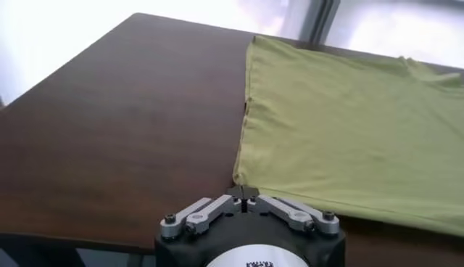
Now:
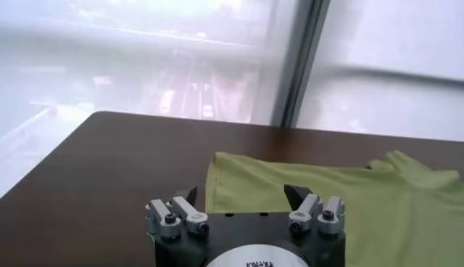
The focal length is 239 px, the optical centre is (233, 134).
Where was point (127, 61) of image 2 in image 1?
out of view
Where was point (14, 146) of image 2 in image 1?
[64, 49]
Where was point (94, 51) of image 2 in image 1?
out of view
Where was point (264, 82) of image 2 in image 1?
out of view
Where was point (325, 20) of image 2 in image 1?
out of view
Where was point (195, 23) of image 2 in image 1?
out of view
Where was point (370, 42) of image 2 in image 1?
out of view
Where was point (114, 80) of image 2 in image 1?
out of view
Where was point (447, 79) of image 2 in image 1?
out of view
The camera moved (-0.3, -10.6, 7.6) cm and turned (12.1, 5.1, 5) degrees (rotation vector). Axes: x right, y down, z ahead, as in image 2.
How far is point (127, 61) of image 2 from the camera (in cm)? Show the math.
Same point in image 1: out of view, so can't triangulate
Depth by eye ≈ 66.5 cm
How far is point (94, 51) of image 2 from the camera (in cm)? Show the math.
Same point in image 1: out of view, so can't triangulate
Depth by eye ≈ 63.8 cm
